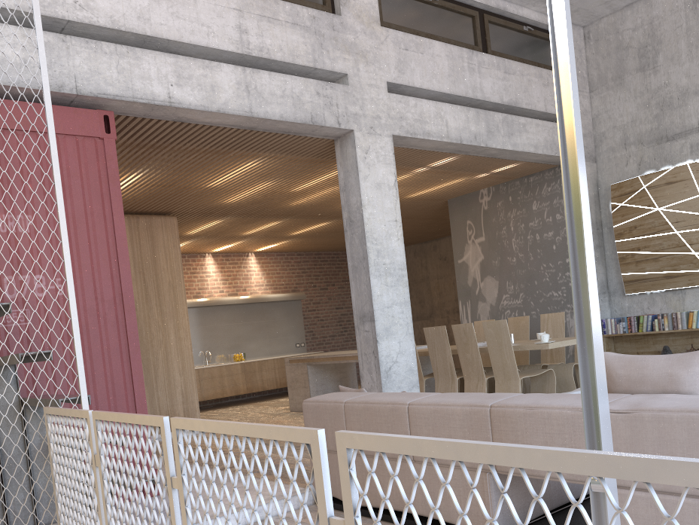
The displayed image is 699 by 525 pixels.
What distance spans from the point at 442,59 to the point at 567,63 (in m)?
5.75

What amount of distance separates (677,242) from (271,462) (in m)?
8.04

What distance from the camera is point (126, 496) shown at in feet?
8.92

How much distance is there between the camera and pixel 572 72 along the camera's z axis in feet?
7.72

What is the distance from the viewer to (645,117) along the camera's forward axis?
9155 mm

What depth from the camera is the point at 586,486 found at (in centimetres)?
105

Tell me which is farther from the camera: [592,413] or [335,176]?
[335,176]

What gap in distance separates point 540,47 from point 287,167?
394 centimetres

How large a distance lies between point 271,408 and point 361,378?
211 inches

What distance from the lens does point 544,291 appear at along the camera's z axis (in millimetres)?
9948

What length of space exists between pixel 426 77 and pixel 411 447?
6.81 metres

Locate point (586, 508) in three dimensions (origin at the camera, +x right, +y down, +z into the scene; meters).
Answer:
(1.40, 1.44, 3.76)

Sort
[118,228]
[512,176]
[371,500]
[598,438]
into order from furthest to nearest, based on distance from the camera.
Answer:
[512,176] → [118,228] → [371,500] → [598,438]

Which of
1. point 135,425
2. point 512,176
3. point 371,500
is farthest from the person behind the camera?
point 512,176

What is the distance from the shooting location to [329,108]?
22.1 feet

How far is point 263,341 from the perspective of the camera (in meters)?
14.4

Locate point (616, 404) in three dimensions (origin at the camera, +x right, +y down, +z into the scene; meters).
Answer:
(1.20, 0.64, 2.94)

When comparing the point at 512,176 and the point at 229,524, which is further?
the point at 512,176

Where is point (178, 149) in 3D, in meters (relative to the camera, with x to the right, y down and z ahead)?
(-1.73, -1.13, 6.86)

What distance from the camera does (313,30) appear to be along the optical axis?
6.75 m

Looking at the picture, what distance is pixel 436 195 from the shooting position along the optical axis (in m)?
10.9

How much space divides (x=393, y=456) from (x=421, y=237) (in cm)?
1214

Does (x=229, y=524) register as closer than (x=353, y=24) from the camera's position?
Yes
